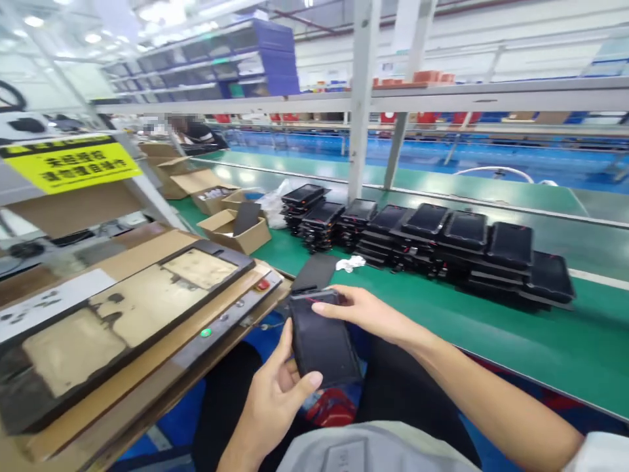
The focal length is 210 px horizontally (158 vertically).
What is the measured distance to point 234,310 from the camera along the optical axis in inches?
19.21

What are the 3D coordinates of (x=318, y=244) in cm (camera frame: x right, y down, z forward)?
(1.1, 3.8, 68.7)

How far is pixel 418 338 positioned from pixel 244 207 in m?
0.68

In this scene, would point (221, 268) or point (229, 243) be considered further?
point (229, 243)

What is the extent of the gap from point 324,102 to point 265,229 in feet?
1.85

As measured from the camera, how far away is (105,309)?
396mm

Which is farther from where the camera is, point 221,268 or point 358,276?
point 358,276

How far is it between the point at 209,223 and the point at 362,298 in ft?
2.07

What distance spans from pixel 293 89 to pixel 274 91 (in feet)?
0.26

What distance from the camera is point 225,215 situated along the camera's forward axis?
2.527 ft

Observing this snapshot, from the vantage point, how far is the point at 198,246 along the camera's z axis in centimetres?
55.6

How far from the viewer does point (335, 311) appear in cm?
29.6

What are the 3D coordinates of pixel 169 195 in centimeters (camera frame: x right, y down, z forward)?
(-81.4, -30.2, 113.8)

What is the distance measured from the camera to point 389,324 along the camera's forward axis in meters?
0.28

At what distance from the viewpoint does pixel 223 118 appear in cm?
508.4

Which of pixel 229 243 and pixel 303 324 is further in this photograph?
pixel 229 243

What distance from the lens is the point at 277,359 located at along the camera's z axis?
0.968ft

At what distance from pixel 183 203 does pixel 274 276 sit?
3.269 ft

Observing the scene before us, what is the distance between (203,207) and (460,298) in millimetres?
1043

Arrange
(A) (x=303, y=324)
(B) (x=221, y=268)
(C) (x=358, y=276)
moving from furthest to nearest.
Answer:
(C) (x=358, y=276)
(B) (x=221, y=268)
(A) (x=303, y=324)

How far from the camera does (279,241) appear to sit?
82.5cm

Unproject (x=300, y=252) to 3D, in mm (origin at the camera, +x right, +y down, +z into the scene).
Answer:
(-53, 81, 746)

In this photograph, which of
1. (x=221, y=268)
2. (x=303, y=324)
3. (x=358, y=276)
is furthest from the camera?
(x=358, y=276)
